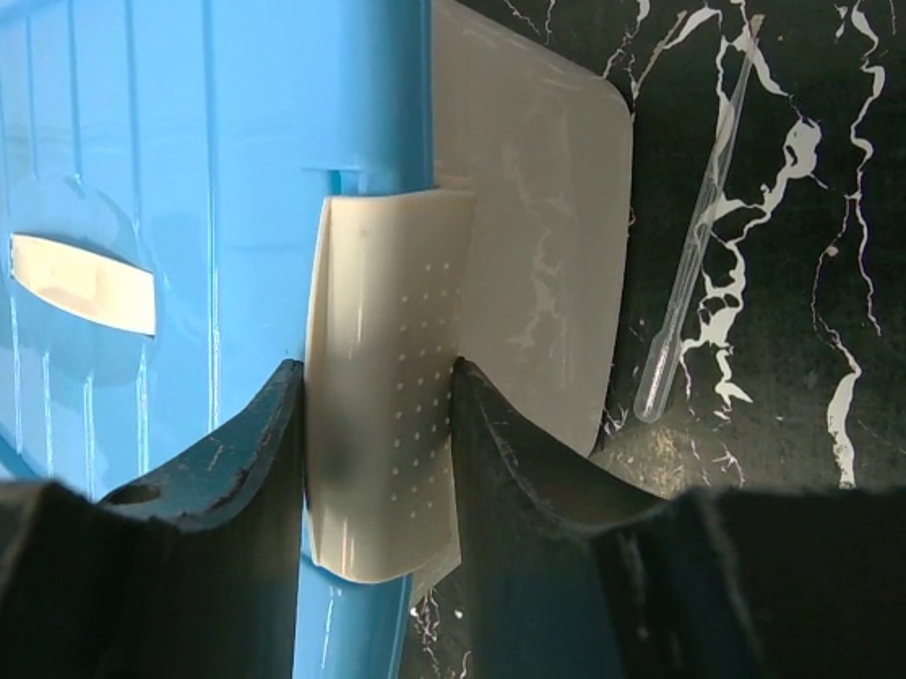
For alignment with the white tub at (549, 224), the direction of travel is right.
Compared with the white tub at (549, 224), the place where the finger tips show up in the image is lower.
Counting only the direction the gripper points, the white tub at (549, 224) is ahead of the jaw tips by 7 cm.
